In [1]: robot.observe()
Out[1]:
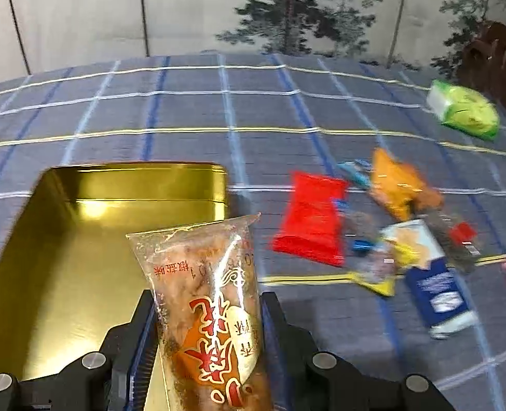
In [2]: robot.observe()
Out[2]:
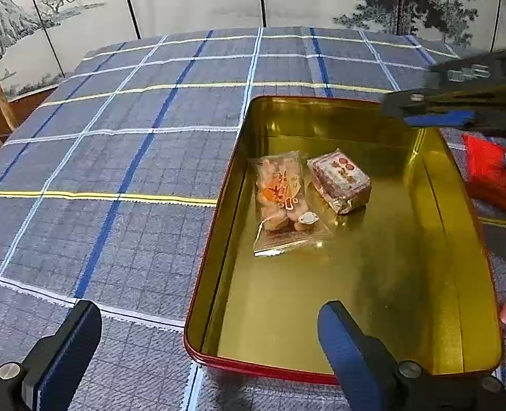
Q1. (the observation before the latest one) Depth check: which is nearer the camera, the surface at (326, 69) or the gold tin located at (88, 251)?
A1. the gold tin located at (88, 251)

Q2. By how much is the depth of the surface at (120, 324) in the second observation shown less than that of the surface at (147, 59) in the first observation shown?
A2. 0.369 metres

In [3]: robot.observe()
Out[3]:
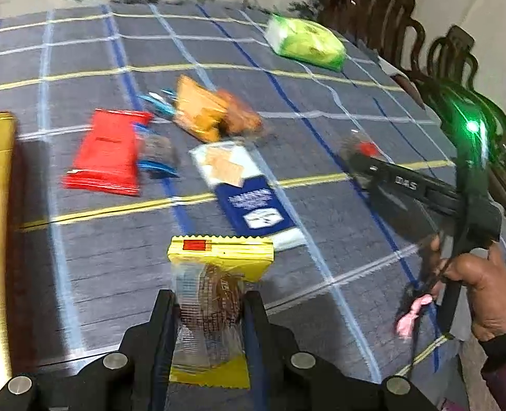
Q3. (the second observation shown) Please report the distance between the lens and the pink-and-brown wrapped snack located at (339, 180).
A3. approx. 0.243 metres

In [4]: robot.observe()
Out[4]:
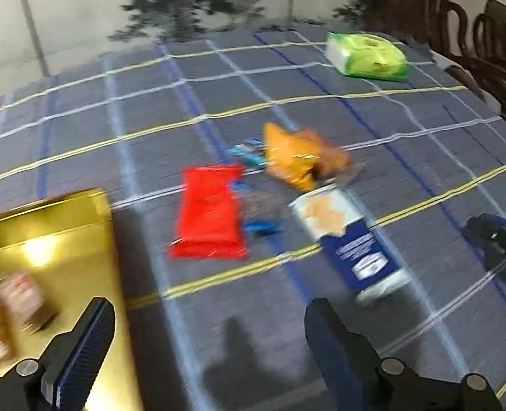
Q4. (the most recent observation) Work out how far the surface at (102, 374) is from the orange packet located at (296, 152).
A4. approx. 0.256 metres

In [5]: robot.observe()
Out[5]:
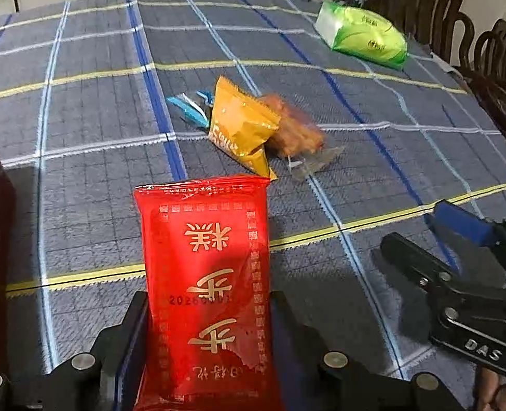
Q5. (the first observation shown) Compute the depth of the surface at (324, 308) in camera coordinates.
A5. approx. 0.242 metres

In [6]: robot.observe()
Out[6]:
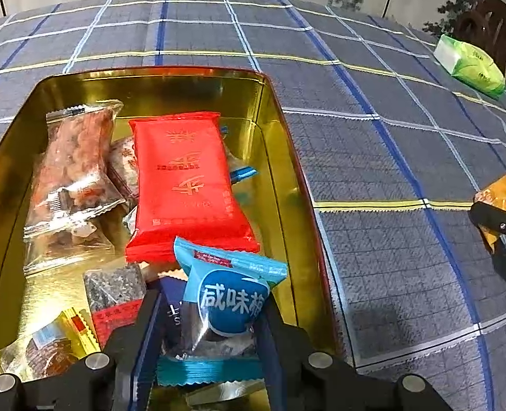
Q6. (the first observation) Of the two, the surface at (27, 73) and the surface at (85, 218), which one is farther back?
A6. the surface at (27, 73)

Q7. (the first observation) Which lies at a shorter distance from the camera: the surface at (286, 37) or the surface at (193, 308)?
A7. the surface at (193, 308)

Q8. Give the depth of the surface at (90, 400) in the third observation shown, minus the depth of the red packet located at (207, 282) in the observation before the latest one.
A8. -0.053 metres

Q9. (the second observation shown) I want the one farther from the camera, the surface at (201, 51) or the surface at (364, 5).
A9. the surface at (364, 5)

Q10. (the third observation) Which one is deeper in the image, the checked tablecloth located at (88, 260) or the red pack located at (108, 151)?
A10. the red pack

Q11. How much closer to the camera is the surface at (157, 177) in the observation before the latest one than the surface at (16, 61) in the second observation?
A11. 0.943 metres

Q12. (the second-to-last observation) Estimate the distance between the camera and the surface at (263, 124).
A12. approx. 0.219 metres

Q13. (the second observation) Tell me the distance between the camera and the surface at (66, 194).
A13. approx. 0.289 metres

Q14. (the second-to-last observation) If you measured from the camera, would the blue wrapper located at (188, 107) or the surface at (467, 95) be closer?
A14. the blue wrapper located at (188, 107)

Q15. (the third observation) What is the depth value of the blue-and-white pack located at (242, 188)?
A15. approx. 0.276 metres

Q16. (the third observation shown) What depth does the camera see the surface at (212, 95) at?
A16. approx. 0.294 metres

